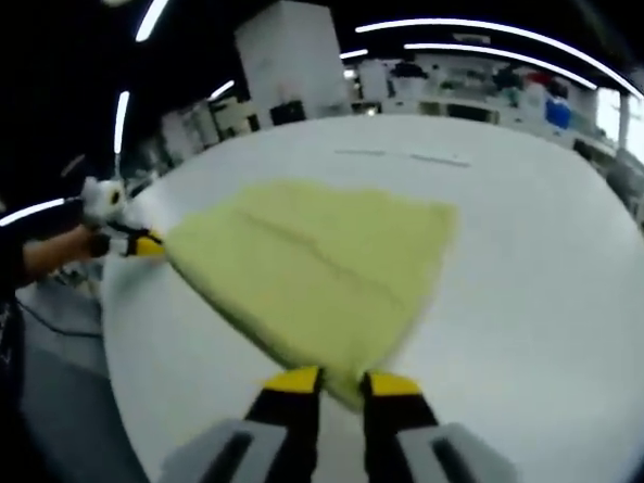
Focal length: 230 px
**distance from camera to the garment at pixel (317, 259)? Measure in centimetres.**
The garment at pixel (317, 259) sits about 18.5 centimetres away.

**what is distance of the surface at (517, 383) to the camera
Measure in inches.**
Estimated at 3.0 inches.

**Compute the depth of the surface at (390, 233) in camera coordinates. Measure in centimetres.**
The camera is 20.6 centimetres from the surface at (390, 233).

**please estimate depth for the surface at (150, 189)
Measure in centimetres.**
About 111.2 centimetres.

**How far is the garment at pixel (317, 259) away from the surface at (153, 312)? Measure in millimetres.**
Looks like 206 millimetres.

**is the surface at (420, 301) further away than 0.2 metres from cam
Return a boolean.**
False

